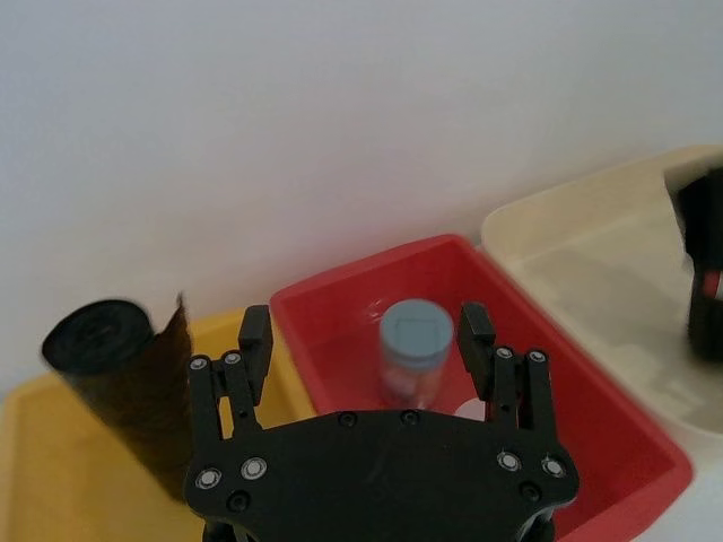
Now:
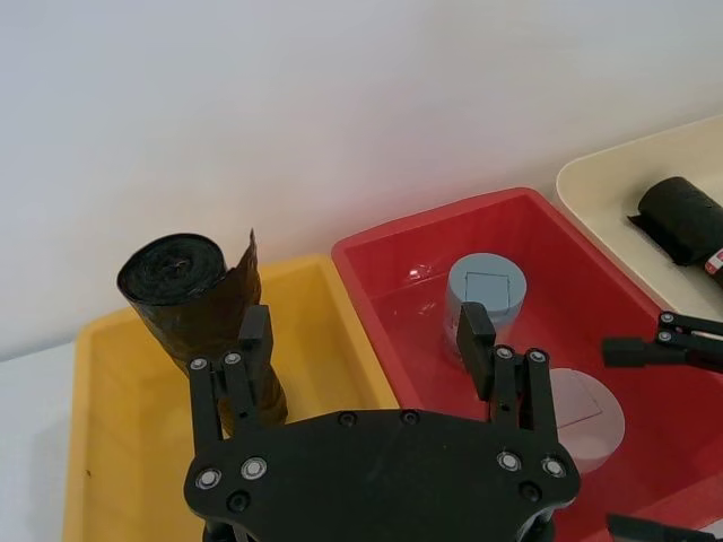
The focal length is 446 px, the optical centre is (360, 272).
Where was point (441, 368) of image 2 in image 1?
hidden
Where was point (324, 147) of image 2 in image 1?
[257, 205]
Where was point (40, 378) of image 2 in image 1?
out of view
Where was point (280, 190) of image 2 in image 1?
[215, 246]
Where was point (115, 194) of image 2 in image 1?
[43, 255]
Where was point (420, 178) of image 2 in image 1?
[351, 231]
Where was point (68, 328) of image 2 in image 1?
out of view
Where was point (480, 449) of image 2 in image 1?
on the gripper
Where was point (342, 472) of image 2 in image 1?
on the gripper
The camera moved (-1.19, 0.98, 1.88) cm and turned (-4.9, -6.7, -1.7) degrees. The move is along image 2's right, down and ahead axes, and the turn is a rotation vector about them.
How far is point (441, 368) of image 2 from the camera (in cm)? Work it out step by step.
Match in image 1: hidden, so can't triangulate
Depth ≈ 35.2 cm
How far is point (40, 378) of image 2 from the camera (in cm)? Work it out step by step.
Match in image 1: out of view, so can't triangulate
Depth ≈ 36.2 cm
